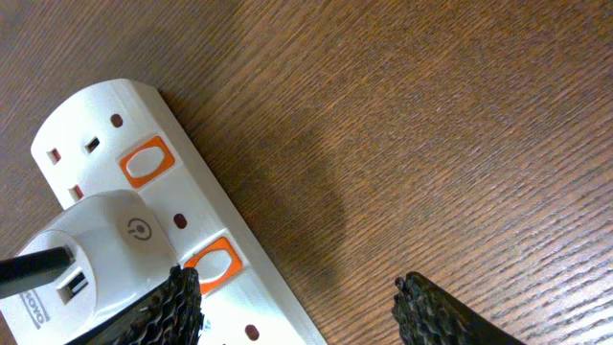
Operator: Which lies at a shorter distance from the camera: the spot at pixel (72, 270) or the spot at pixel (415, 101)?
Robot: That's the spot at pixel (72, 270).
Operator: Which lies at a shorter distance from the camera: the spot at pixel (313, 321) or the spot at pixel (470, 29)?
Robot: That's the spot at pixel (470, 29).
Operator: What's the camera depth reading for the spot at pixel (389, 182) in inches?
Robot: It's about 5.2 inches away.
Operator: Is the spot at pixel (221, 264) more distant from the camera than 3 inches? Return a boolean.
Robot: true
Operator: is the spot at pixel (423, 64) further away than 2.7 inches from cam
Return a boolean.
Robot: true
